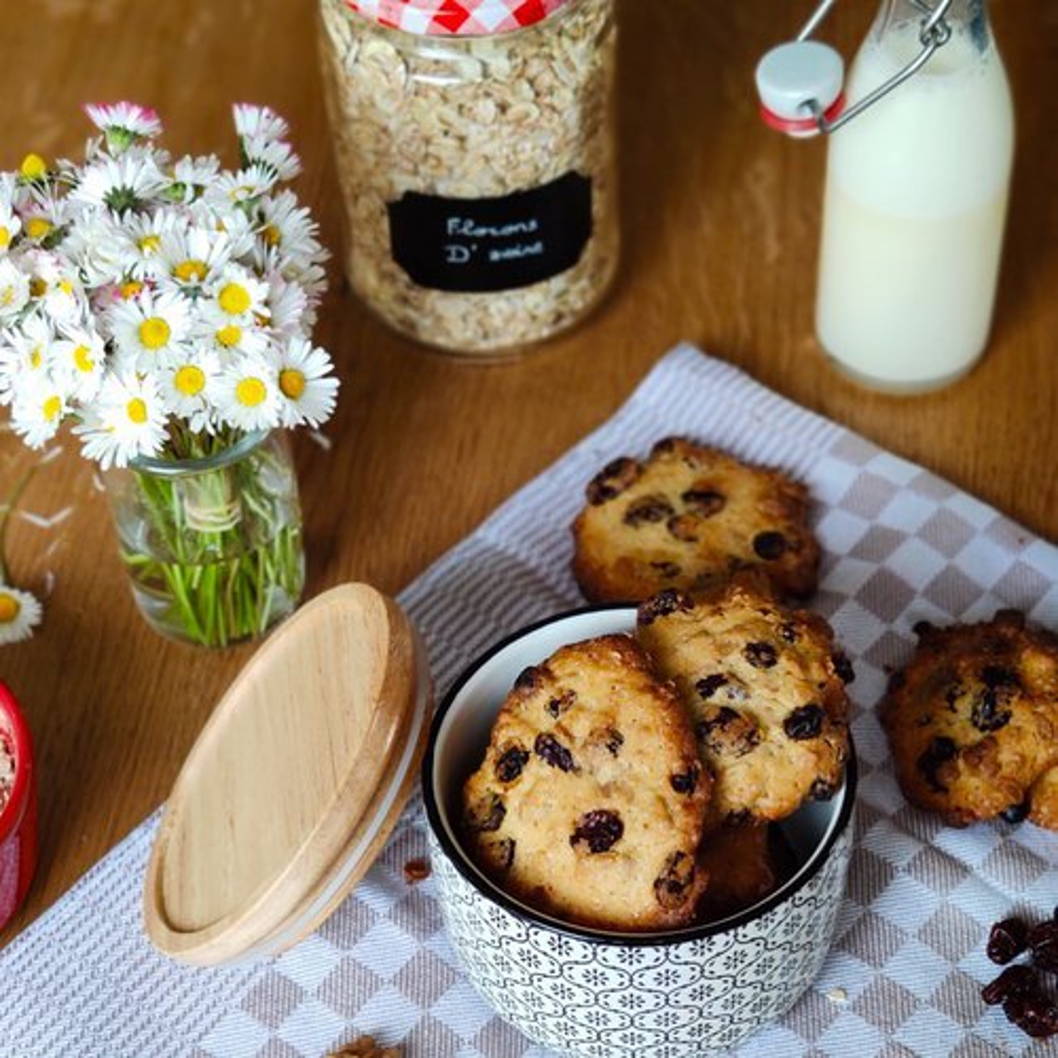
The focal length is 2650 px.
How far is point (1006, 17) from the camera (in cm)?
103.8
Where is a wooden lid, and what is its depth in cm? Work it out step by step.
Location: (293, 783)
Edge pixels: (187, 961), (394, 606)
Size in pixels = √((394 − 187)² + (961 − 606)²) = 411 px
Real size ≈ 11.4 cm
Distance from the camera = focal length × real size ÷ size in pixels = 2650 × 11.4 ÷ 411 = 73.5 cm
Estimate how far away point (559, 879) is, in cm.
68.7
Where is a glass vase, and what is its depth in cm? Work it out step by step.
Location: (212, 540)
Edge pixels: (210, 455), (216, 646)
Size in pixels = √((216 − 210)² + (646 − 455)²) = 191 px
Real size ≈ 5.8 cm
Distance from the camera = focal length × real size ÷ size in pixels = 2650 × 5.8 ÷ 191 = 80.5 cm
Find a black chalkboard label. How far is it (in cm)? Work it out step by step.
Location: (491, 235)
Edge pixels: (392, 250), (591, 223)
Size in pixels = √((591 − 392)² + (250 − 223)²) = 201 px
Real size ≈ 6.6 cm
Distance from the camera = focal length × real size ÷ size in pixels = 2650 × 6.6 ÷ 201 = 87.0 cm
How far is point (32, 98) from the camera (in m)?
1.026
